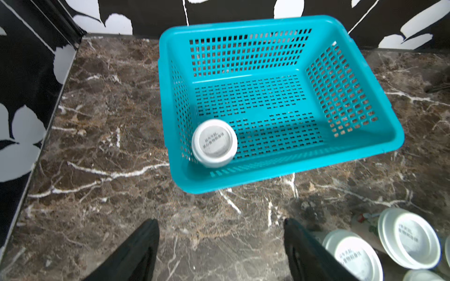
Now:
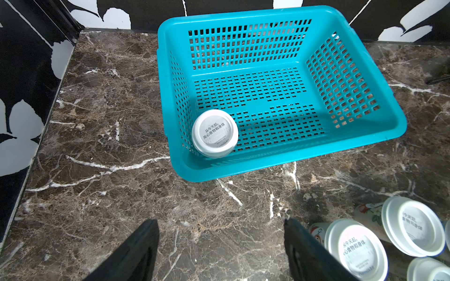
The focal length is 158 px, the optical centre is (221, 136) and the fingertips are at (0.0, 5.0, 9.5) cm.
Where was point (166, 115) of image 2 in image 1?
[165, 126]
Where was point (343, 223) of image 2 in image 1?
[340, 235]
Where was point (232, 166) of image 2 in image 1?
[231, 177]
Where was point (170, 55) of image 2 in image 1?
[171, 64]
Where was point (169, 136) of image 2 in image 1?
[168, 146]
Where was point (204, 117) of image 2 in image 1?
[204, 127]
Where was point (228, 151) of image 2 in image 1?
[227, 161]
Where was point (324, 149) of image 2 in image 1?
[322, 162]
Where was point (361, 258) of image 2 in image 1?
[357, 270]
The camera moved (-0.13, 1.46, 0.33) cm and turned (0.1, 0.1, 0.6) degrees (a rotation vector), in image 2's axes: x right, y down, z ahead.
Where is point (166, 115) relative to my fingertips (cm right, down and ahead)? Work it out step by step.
Same point in image 1: (165, 126)
Lens distortion: small, but non-square pixels can throw off triangulation
Depth by eye ~ 21.3 cm
Right of the camera ~ -7.4 cm
Down from the camera ~ -2.6 cm
From the fingertips = (right, down, depth) - fingertips = (-7.4, -2.6, 21.3) - (0.0, 5.0, 9.5) = (-7.4, -7.6, 11.8) cm
Between the fingers? no
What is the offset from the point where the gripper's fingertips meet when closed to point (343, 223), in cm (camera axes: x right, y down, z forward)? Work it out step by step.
Same point in image 1: (340, 235)
Lens distortion: small, but non-square pixels can throw off triangulation
Depth by eye ~ 21.2 cm
Right of the camera ~ 16.6 cm
Down from the camera ~ 11.1 cm
From the fingertips = (right, down, depth) - fingertips = (16.6, 11.1, 21.2) - (0.0, 5.0, 9.5) = (16.6, 6.1, 11.7) cm
Between the fingers? no
